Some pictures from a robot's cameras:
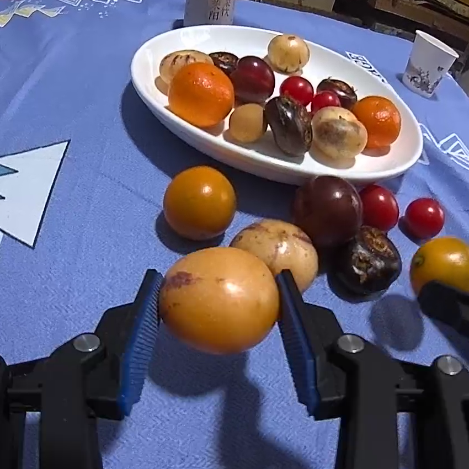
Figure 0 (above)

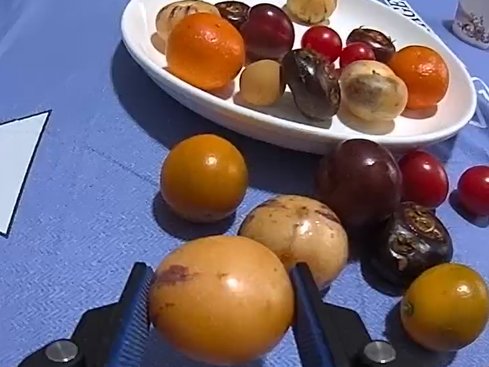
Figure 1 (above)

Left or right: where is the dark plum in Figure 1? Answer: right
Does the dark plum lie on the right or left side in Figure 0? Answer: right
